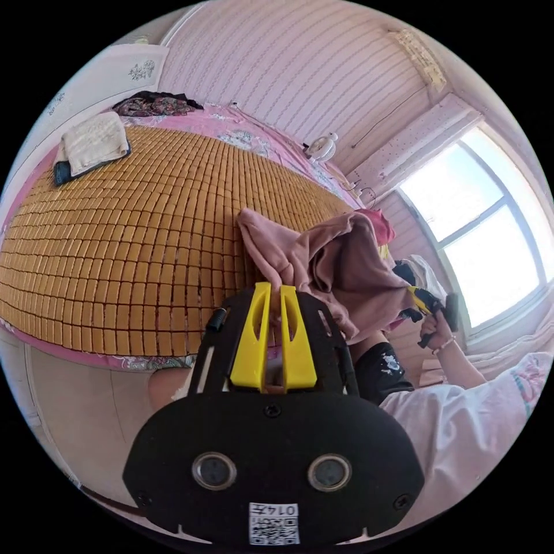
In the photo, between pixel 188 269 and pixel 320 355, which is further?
pixel 188 269

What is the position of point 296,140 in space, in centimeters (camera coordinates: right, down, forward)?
(20.0, -152.3, 134.2)

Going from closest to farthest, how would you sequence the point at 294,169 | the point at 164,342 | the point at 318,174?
the point at 164,342 < the point at 294,169 < the point at 318,174

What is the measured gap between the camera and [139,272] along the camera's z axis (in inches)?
9.59

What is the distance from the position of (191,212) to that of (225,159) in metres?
0.380

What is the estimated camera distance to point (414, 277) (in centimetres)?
71.7

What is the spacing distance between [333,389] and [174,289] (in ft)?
1.015

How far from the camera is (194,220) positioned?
0.353 meters

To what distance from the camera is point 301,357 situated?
70 mm

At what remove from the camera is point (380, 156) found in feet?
5.147

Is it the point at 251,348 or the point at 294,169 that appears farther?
the point at 294,169

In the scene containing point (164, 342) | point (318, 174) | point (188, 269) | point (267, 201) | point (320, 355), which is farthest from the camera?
point (318, 174)

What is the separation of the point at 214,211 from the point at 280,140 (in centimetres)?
120.9

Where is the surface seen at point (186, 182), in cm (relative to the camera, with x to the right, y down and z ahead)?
(-27.7, -30.1, 38.6)

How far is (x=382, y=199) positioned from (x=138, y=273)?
2.482 metres

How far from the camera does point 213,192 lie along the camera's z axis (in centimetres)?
43.0

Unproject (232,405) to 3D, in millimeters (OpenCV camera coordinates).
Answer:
(-16, 43, 46)

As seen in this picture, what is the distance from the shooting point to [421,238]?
4.605 feet

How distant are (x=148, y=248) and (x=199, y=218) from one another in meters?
0.150

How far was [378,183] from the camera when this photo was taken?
1.647 metres

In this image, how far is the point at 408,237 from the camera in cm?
151.9

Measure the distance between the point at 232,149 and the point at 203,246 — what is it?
2.086 feet

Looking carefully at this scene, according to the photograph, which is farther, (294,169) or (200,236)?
(294,169)
